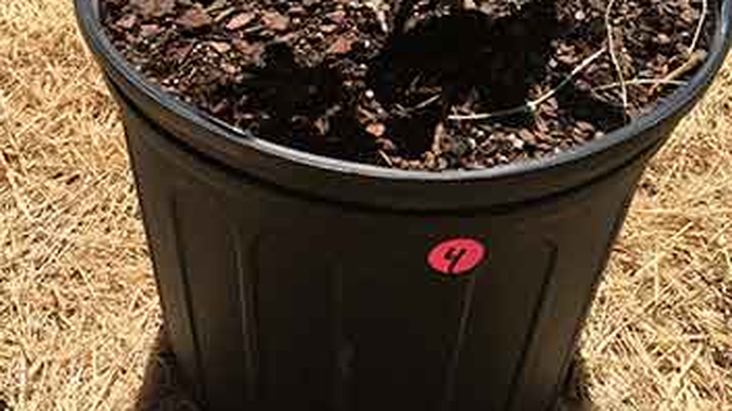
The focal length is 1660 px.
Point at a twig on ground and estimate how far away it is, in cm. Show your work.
Position in the image: (531, 102)
Opposite edges: (455, 121), (604, 52)
Apparent size = sqrt((604 - 455)^2 + (121 - 52)^2) = 164 px
Actual size ≈ 6.3 cm
Depth = focal length * actual size / apparent size = 1660 * 6.3 / 164 = 63.8 cm
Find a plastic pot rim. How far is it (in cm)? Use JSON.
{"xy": [332, 165], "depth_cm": 56.8}
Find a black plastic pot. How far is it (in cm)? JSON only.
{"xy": [359, 241], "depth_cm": 60.3}
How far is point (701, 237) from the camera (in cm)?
87.5
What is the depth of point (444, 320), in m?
0.644
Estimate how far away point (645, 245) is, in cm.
86.9
